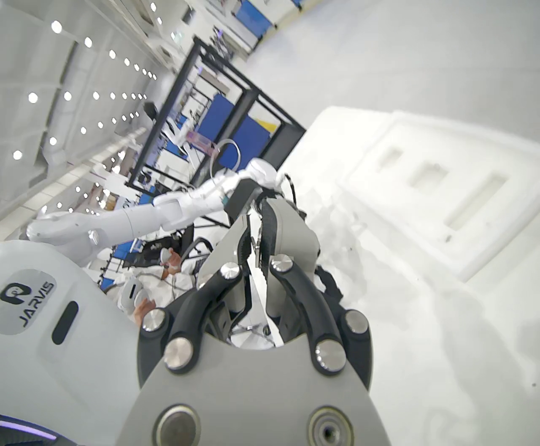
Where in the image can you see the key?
(254, 246)

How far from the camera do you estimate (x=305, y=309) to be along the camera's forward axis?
0.069 metres

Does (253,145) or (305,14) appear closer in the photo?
(253,145)

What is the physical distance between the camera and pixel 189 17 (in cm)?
495.1

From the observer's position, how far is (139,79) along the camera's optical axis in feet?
16.967

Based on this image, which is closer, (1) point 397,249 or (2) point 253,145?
(1) point 397,249

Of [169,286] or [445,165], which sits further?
[169,286]

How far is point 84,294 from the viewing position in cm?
31.8

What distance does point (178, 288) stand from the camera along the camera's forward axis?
0.968 m

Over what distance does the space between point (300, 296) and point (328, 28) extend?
137.19 inches

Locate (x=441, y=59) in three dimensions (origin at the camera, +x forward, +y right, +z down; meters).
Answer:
(1.064, 1.064, -0.914)

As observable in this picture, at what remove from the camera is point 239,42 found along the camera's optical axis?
4997 millimetres

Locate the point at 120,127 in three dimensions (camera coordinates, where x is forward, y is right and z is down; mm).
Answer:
(5420, -3936, -2378)

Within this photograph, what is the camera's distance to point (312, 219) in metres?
0.558

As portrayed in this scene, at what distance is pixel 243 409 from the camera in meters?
0.048

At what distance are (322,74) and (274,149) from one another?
4.503 feet

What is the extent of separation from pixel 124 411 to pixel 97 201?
6560 millimetres

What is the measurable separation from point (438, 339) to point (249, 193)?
349 mm
